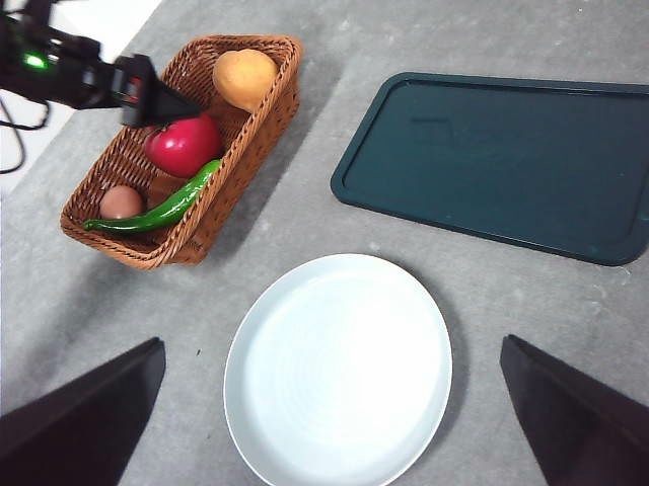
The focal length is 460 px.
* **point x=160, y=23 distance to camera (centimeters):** 77.2
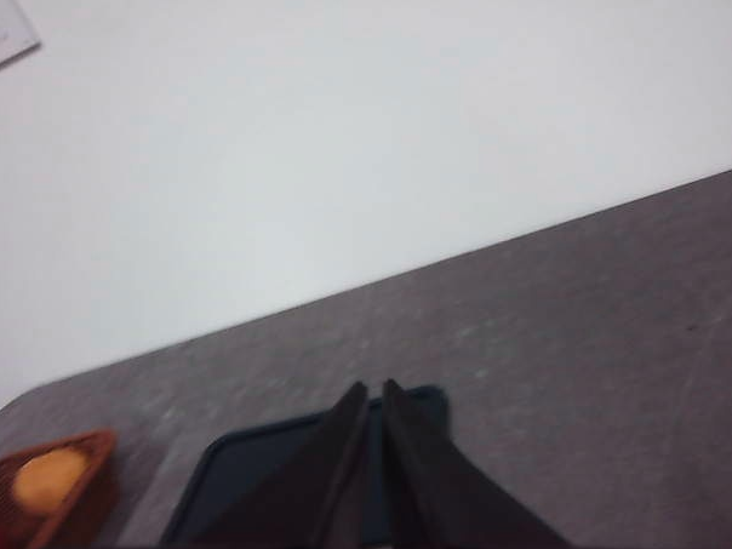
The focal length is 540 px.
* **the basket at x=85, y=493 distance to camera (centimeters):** 53.0
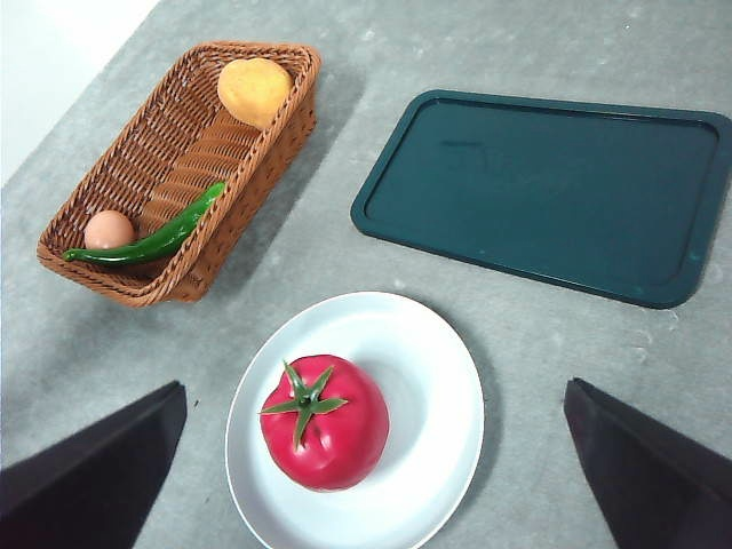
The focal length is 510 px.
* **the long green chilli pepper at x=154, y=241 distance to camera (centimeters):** 45.9
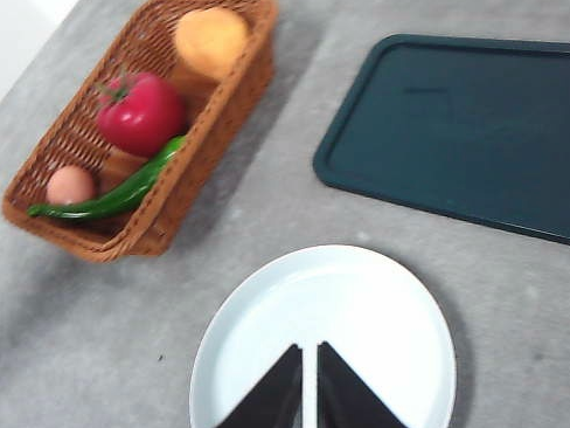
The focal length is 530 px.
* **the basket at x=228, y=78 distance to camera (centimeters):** 45.8
